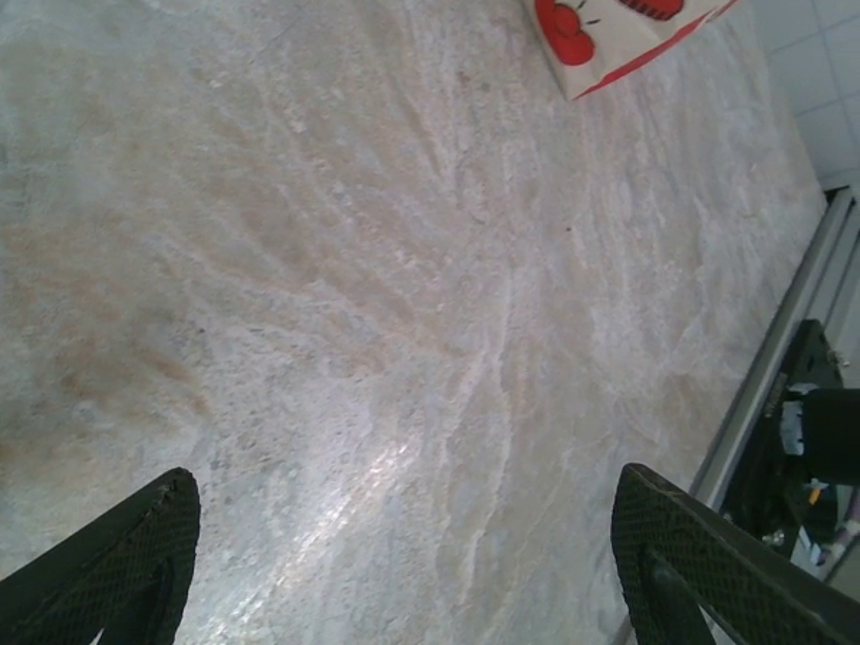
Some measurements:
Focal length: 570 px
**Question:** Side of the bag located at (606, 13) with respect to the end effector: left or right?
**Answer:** right

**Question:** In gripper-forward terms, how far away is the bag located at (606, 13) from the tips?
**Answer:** 213 millimeters

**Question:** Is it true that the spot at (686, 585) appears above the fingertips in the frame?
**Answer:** no

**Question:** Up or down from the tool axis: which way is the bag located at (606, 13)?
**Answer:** up

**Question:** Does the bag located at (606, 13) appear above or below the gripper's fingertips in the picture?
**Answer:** above

